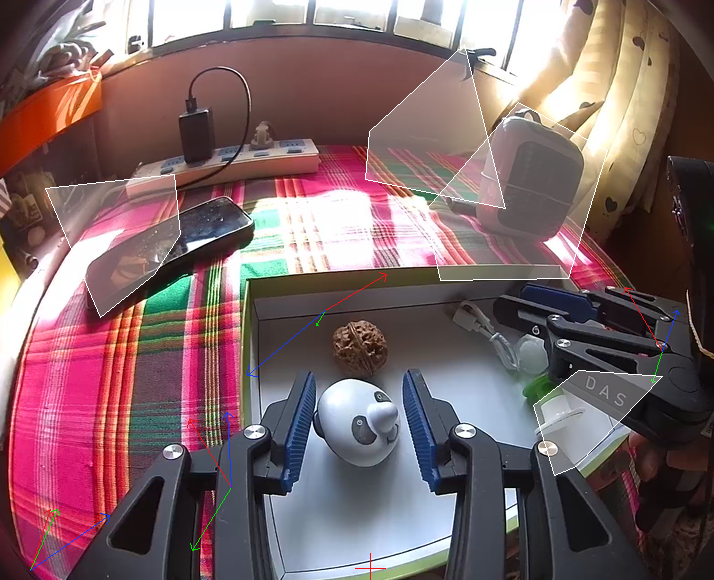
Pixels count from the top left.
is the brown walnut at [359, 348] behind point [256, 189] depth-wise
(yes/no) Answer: no
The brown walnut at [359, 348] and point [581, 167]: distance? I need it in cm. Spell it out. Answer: thirty centimetres
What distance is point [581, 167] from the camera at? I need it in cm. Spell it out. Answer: twenty-one centimetres
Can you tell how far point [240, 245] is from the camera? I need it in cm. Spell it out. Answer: twenty-one centimetres
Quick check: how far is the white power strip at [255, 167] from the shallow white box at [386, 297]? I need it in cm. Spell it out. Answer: twenty-four centimetres
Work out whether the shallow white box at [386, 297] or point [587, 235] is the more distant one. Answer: point [587, 235]
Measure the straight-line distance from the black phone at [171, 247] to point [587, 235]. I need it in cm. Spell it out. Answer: fifty-seven centimetres
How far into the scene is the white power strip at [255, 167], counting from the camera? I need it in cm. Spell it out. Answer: thirty centimetres
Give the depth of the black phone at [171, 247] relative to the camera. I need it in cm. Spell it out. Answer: nineteen centimetres
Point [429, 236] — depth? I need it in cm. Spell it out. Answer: twenty-five centimetres
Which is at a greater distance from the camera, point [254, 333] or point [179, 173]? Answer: point [179, 173]
